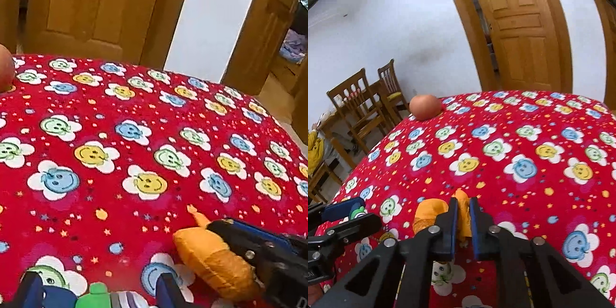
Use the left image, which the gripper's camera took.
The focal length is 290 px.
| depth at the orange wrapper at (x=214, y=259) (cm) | 15.0 |
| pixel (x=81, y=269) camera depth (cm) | 15.7 |
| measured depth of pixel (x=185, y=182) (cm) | 25.0 |
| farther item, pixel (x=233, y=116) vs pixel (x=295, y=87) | pixel (x=295, y=87) |
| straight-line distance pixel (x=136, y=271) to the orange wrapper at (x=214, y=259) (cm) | 5.2 |
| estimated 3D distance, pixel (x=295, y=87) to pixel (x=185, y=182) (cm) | 324.8 |
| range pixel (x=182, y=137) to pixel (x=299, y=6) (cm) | 427.0 |
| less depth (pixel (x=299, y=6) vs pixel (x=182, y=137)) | pixel (x=182, y=137) |
